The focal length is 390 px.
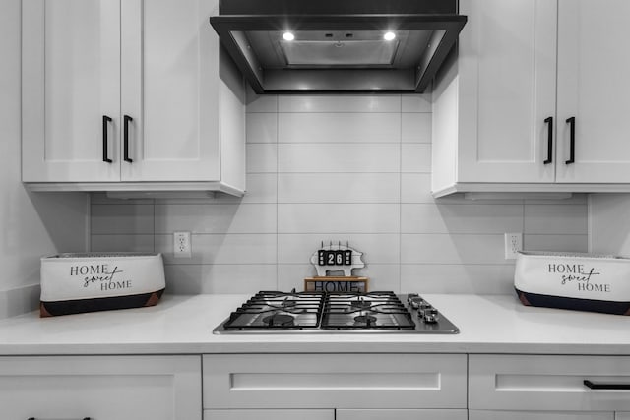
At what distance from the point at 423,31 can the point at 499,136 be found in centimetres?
45

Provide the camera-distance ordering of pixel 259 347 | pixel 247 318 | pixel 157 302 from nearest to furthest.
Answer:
pixel 259 347, pixel 247 318, pixel 157 302

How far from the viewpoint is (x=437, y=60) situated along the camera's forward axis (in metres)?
1.41

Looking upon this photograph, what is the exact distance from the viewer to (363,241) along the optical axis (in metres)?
1.77

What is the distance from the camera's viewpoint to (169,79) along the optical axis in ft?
4.50

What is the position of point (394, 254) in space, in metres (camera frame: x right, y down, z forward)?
(0.36, 0.20, 1.77)

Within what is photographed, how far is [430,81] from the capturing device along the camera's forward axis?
1685mm

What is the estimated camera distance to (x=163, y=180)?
1.39 metres

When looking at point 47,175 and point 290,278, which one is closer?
point 47,175

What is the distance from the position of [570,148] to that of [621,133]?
0.65 feet

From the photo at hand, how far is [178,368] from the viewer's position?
1.10 metres

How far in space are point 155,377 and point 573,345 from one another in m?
1.17

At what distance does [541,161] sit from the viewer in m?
1.38

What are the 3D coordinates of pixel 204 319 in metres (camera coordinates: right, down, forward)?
(-0.38, 0.38, 1.34)

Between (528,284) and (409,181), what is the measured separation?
0.63m

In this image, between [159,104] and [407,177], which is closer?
[159,104]

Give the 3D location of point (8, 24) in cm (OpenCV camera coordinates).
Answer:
(-108, -66, 137)

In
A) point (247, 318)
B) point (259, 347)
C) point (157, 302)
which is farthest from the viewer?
point (157, 302)

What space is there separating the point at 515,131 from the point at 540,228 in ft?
1.91

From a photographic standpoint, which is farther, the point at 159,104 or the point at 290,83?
the point at 290,83

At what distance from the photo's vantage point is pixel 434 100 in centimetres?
172

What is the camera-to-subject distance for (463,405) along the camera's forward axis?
1094mm

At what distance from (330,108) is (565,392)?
1.35 metres
